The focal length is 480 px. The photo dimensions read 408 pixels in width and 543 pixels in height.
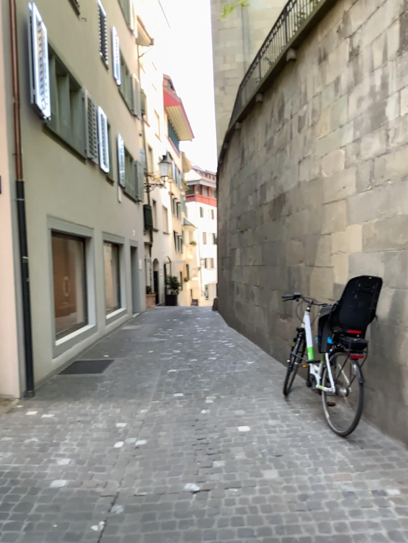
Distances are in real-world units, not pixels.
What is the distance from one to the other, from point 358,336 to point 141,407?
7.64ft

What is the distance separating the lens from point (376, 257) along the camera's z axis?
405cm

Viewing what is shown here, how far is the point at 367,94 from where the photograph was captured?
13.9 feet

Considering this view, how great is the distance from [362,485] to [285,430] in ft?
3.46

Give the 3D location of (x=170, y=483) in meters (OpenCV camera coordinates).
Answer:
(-0.23, 1.47, 3.33)

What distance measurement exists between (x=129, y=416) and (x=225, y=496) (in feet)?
5.98

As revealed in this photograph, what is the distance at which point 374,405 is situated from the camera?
411 centimetres

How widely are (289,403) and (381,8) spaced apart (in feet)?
12.0

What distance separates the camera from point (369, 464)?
3.37 metres

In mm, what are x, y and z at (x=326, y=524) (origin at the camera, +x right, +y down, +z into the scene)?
(692, 1432, 2719)

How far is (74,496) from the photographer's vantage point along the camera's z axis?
319cm

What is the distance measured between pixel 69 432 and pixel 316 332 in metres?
2.45

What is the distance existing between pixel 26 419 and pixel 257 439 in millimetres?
2236

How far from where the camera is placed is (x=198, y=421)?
4.48m

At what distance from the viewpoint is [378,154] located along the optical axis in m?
4.00

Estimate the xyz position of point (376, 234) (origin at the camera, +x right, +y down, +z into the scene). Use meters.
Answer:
(1.45, -0.31, 4.03)

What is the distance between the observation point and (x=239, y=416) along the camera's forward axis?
4526mm

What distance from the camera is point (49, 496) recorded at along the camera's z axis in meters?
3.19
